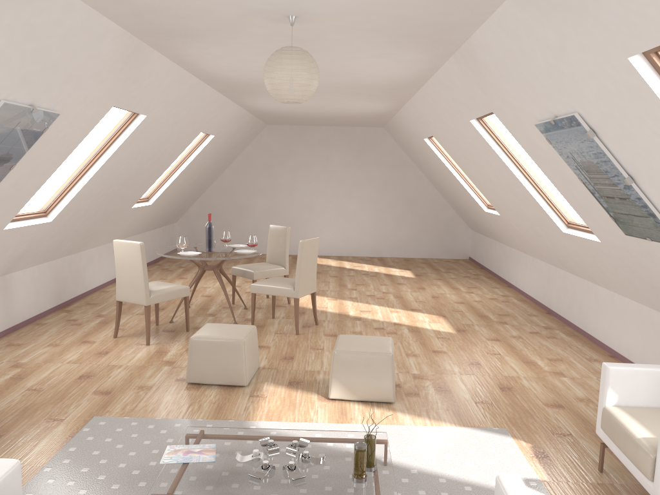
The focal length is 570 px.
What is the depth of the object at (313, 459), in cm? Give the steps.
Edge pixels: (299, 454), (324, 462)
Physical size ≈ 13.4 cm
Apparent size = √((324 − 299)² + (462 − 454)²) = 26 px
Depth = focal length × physical size / apparent size = 570 × 13.4 / 26 = 293.8 cm
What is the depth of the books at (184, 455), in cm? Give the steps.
Edge pixels: (163, 454), (215, 452)
Physical size ≈ 28.0 cm
Apparent size = √((215 − 163)² + (454 − 452)²) = 52 px
Depth = focal length × physical size / apparent size = 570 × 28.0 / 52 = 306.9 cm
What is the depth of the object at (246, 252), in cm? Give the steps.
Edge pixels: (233, 252), (257, 252)
Physical size ≈ 27.1 cm
Apparent size = 257 − 233 = 24 px
Depth = focal length × physical size / apparent size = 570 × 27.1 / 24 = 643.6 cm
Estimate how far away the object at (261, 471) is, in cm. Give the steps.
Edge pixels: (255, 478), (272, 463)
Physical size ≈ 11.2 cm
Apparent size = √((272 − 255)² + (478 − 463)²) = 23 px
Depth = focal length × physical size / apparent size = 570 × 11.2 / 23 = 277.6 cm
